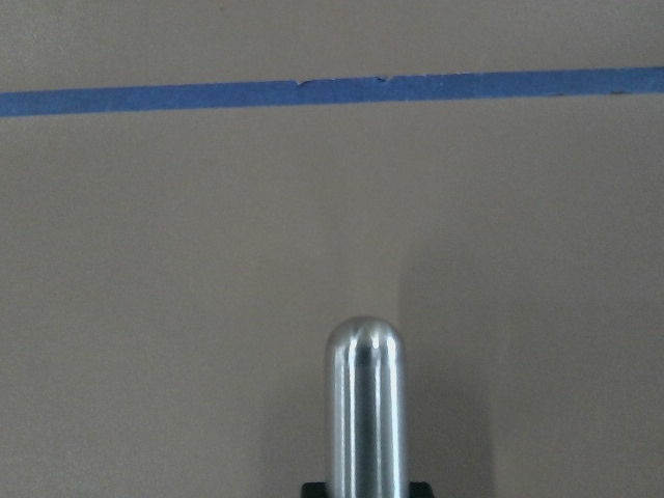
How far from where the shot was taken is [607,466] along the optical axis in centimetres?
17.6

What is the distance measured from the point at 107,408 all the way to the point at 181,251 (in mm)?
67

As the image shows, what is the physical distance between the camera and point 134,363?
187mm

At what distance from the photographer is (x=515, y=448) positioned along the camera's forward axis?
17.6 cm

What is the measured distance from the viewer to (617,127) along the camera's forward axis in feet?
0.59

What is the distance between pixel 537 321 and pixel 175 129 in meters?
0.15

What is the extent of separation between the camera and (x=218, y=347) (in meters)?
0.18

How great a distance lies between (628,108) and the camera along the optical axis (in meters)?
0.18

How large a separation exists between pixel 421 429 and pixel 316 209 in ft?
0.30

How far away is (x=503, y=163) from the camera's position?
181 millimetres

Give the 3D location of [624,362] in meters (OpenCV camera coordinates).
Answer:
(0.107, 0.041, 0.177)

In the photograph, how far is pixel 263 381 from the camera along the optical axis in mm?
184

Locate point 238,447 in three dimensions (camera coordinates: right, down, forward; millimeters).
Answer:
(-36, 75, 184)

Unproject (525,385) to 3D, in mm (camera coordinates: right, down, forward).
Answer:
(71, 49, 177)

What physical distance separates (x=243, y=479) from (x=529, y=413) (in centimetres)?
11.0

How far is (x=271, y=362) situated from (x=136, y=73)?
0.12 m

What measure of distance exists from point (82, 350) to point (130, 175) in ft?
0.23

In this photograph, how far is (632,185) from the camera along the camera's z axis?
0.587 feet
